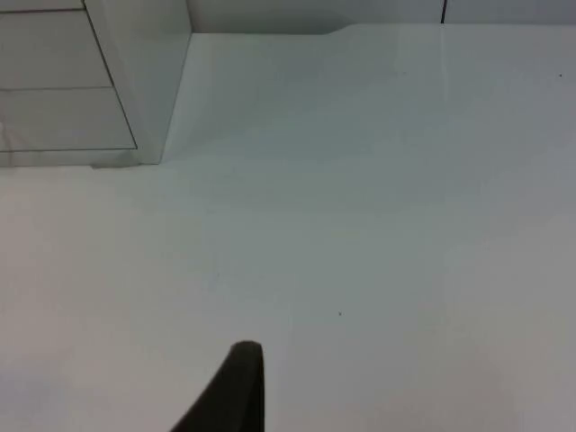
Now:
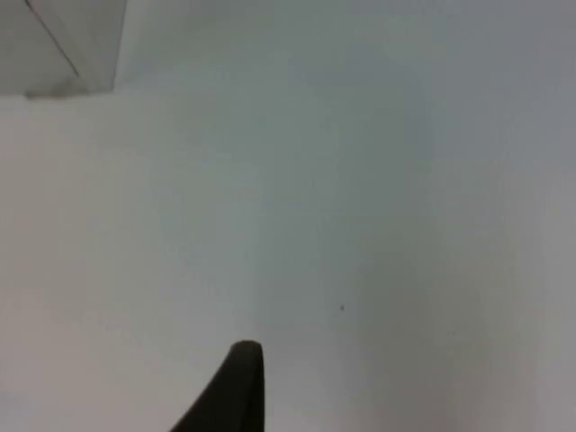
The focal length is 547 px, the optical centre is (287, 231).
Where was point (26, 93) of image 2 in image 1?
[93, 163]
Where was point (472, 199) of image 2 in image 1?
[442, 232]
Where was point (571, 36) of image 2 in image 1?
[512, 129]
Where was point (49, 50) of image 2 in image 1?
[119, 125]
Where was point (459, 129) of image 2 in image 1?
[430, 187]
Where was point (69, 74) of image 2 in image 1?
[130, 146]
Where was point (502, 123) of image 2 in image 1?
[463, 183]
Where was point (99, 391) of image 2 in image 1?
[135, 371]
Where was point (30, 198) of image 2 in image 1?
[89, 234]
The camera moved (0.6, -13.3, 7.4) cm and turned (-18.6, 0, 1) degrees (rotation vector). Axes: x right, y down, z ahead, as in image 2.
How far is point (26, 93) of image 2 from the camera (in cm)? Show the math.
Match in image 1: (93, 163)
Lens distortion: small
With the camera's turn undone = (93, 163) rotated by (18.6, 0, -1) degrees = (71, -28)
Disparity in y = -28 - 93 = -121 px
Pixels from centre = -28 - 231 = -259 px
Depth = (focal length × move down - pixels from centre × move ahead) / disparity = (547 × (-13.3) - (-259) × 7.4) / (-121) = (-7275.1 - (-1916.6)) / (-121) = -5358.5 / (-121) = 44.3 cm
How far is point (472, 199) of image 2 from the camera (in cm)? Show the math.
Match in image 1: (442, 232)
Lens distortion: small
With the camera's turn undone = (442, 232) rotated by (18.6, 0, -1) degrees = (449, 45)
Disparity in y = 45 - 199 = -154 px
Pixels from centre = 45 - 231 = -186 px
Depth = (focal length × move down - pixels from centre × move ahead) / disparity = (547 × (-13.3) - (-186) × 7.4) / (-154) = (-7275.1 - (-1376.4)) / (-154) = -5898.7 / (-154) = 38.3 cm
